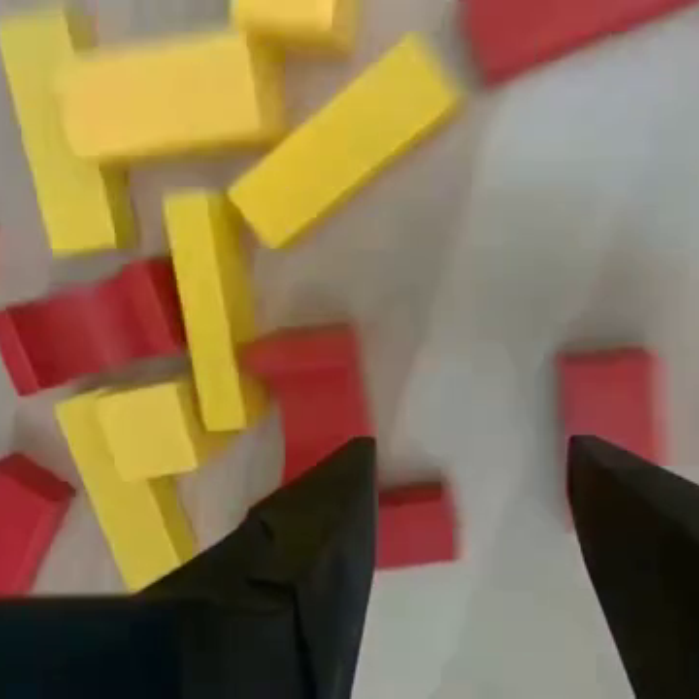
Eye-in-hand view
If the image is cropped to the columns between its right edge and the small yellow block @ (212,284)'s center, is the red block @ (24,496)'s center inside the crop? no
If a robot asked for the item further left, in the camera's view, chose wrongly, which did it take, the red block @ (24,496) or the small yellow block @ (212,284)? the small yellow block
